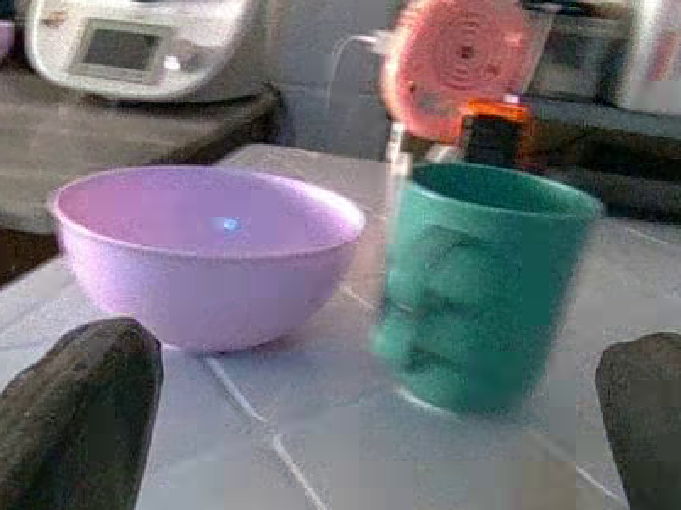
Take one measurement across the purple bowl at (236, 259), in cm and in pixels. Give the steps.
Actual size ≈ 12.4 cm
Endpoints: (68, 259), (351, 259)
Apparent size = 351 - 68 = 283 px
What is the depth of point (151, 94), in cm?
83.1
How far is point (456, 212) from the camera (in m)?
0.26
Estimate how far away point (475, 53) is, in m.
0.68
